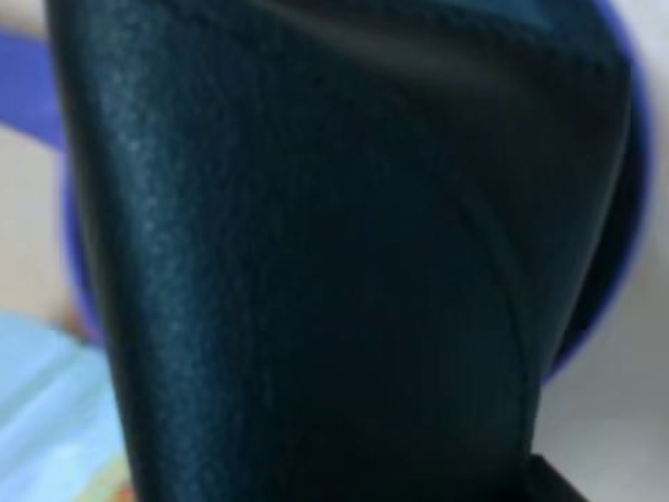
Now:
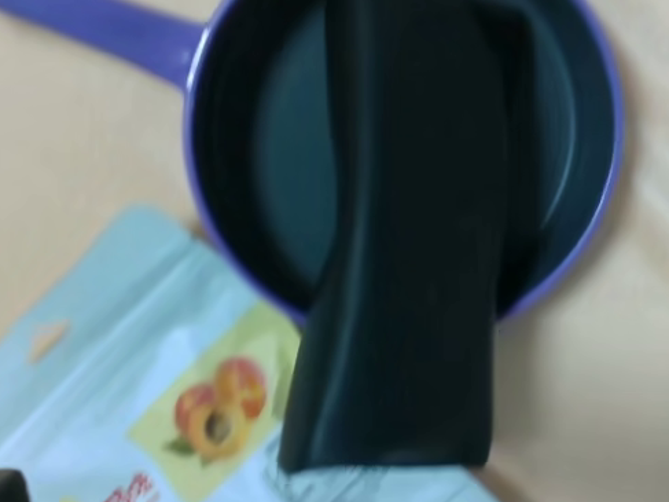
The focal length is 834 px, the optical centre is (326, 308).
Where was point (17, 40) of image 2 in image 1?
out of view
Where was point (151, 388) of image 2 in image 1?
out of view
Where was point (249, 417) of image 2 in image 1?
out of view
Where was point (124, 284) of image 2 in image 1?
out of view
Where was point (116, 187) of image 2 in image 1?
out of view
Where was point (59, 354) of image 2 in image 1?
out of view
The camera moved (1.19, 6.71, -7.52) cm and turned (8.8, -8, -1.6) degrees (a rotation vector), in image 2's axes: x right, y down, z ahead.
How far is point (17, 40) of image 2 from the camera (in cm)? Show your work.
Match in image 1: out of view, so can't triangulate
Depth by eye: about 30.4 cm
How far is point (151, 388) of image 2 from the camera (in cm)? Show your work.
Match in image 1: out of view, so can't triangulate
Depth by eye: about 31.9 cm
